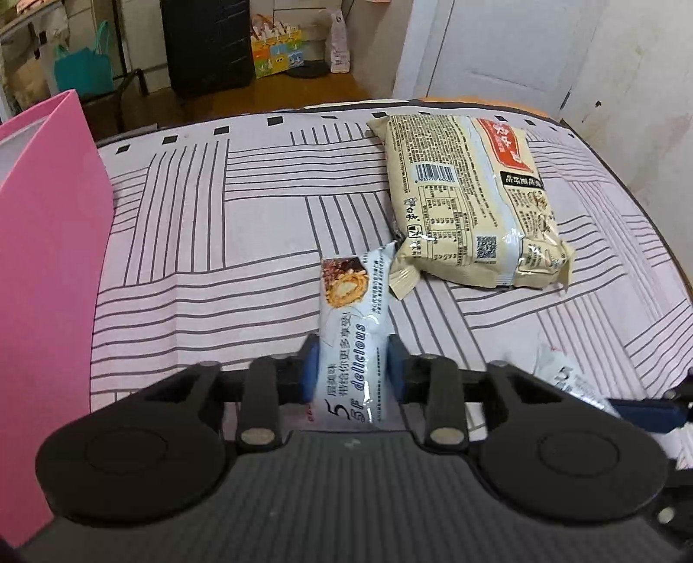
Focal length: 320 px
Can you tell how much farther the camera is from point (256,82) than from point (445,378) in centimetres? Answer in a sentence. -> That's about 117.9 centimeters.
Can you tell how much farther the camera is from point (150,353) than from point (511,414) in centimetres? Answer in a sentence. -> That's about 9.1 centimeters.
Can you tell how much farther the camera is from point (231,281) than from point (358,378) in centimetres? Answer in a sentence. -> That's about 5.6 centimeters.
Is point (257,95) less than 180 centimeters from the camera? -> Yep
